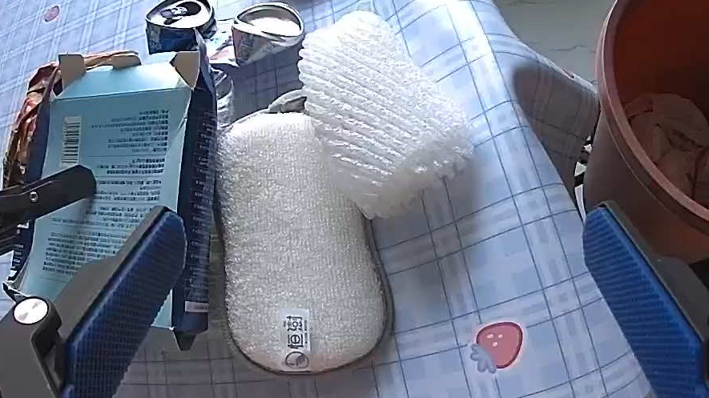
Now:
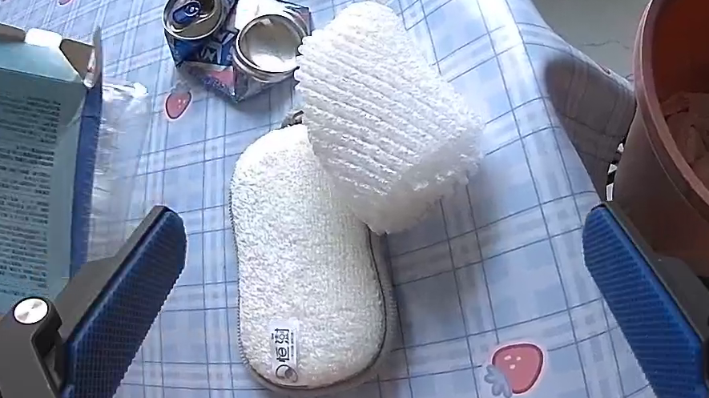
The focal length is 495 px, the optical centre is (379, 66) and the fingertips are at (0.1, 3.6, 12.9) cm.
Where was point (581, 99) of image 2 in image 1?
[547, 103]
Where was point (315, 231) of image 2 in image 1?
[317, 221]
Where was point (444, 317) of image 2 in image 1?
[430, 302]
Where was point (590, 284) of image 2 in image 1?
[563, 268]
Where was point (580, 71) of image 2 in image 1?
[545, 77]
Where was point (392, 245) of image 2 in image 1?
[380, 238]
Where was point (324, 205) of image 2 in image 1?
[324, 194]
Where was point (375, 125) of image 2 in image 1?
[381, 112]
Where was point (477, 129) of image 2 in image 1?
[468, 125]
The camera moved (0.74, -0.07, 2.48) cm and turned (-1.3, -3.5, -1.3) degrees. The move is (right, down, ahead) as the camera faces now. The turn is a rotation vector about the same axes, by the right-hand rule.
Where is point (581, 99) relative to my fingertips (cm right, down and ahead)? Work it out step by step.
Match in image 1: (547, 103)
Lens distortion: small
Without the rotation = (547, 103) rotated by (1.3, 3.5, 1.3) degrees = (580, 97)
Shift in y = 97 - 99 = -2 px, too small to triangulate
Estimated depth ~ 26.8 cm
Right of the camera ~ 11.6 cm
Down from the camera ~ 1.9 cm
From the fingertips = (right, down, depth) - fingertips = (11.6, 1.9, 26.8) - (0.1, 3.6, 12.9) = (11.5, -1.7, 13.9) cm
Would the fingertips close on that exact spot? no
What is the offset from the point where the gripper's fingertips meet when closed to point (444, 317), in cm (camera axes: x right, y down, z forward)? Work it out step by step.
Match in image 1: (430, 302)
Lens distortion: too large to triangulate
Estimated depth ~ 21.7 cm
Right of the camera ~ 3.1 cm
Down from the camera ~ 12.2 cm
From the fingertips = (right, down, depth) - fingertips = (3.1, 12.2, 21.7) - (0.1, 3.6, 12.9) = (3.0, 8.6, 8.8) cm
Would the fingertips close on that exact spot? no
